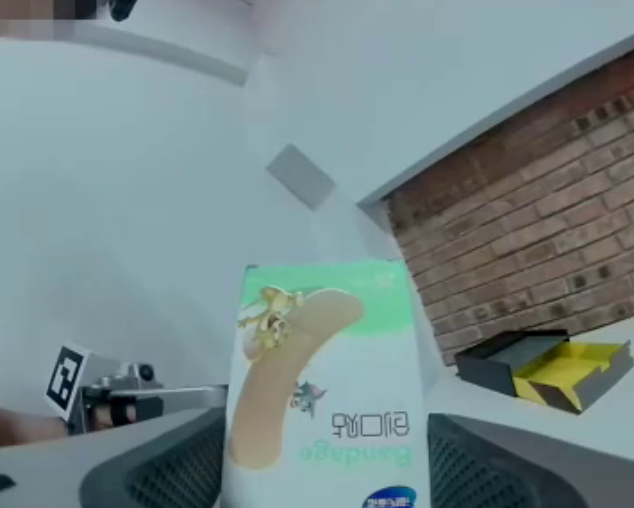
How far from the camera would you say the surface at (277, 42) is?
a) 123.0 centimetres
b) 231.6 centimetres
a)

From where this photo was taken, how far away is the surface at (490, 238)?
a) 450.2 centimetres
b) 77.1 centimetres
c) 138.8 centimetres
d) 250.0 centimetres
b)

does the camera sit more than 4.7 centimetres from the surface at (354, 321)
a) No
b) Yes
b)

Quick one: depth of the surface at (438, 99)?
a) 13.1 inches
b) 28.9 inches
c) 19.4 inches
b)

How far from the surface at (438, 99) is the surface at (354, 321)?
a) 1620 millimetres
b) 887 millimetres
b)

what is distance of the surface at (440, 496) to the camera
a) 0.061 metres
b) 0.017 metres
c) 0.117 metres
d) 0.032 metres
a)

